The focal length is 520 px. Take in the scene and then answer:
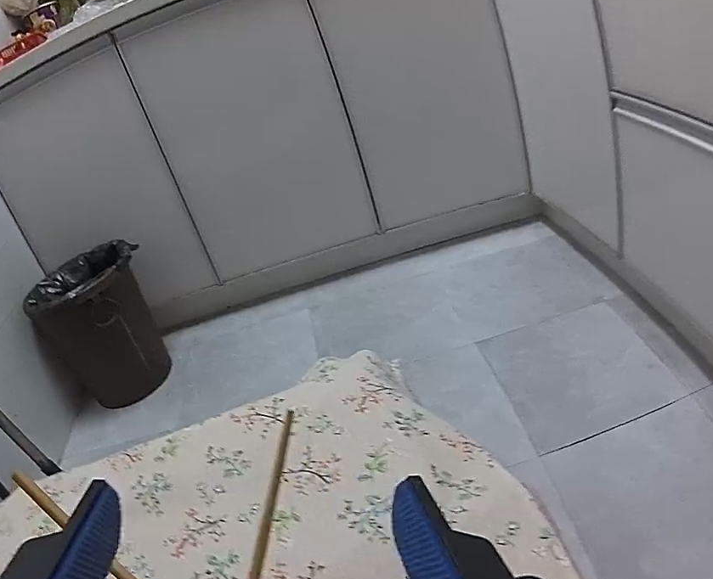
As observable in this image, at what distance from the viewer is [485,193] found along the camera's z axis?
1253 millimetres

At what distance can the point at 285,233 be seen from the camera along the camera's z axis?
120.4 cm

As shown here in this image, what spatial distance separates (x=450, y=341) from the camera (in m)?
0.99

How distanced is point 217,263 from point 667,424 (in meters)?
1.00

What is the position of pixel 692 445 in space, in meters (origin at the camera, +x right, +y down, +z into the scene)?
(0.515, 0.205, 0.641)

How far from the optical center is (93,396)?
1.11 metres

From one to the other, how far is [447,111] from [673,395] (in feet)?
2.46

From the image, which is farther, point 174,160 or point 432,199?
point 432,199

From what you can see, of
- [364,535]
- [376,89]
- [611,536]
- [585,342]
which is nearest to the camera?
[364,535]

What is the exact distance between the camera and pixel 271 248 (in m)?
1.22

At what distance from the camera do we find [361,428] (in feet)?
1.54

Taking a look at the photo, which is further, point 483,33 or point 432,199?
point 432,199

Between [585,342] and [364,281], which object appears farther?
[364,281]

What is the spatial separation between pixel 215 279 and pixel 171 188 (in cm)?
25.2

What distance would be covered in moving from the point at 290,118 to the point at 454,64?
38.5 cm

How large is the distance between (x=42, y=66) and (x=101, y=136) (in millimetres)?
213

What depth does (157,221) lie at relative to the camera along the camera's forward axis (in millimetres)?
1124

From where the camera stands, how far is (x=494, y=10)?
1032 mm

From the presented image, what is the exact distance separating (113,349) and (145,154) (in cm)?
42.9

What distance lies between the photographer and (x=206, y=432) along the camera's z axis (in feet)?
1.65

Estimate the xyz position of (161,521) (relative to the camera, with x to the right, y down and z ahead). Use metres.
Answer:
(-0.174, 0.211, 0.418)

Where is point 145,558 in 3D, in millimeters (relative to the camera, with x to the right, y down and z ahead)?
(-178, 233, 384)

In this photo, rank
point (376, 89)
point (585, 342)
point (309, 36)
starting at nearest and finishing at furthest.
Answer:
point (585, 342), point (309, 36), point (376, 89)
